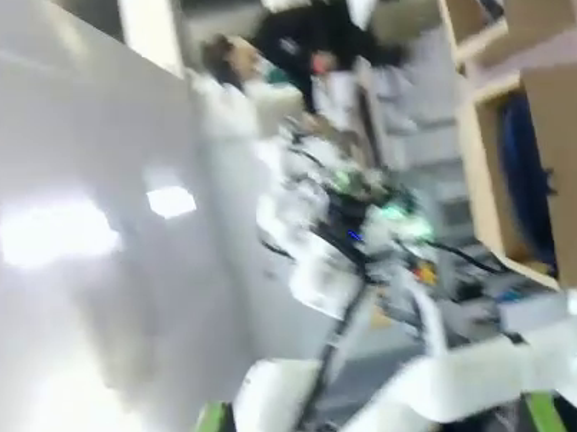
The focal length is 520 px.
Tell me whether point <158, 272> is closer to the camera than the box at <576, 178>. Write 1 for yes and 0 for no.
0
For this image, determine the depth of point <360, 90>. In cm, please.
230.6 centimetres
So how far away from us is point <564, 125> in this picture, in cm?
47.7 centimetres
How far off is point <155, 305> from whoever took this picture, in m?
3.878 metres
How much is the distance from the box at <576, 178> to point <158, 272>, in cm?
389.9 centimetres
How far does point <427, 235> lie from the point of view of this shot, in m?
2.313 metres
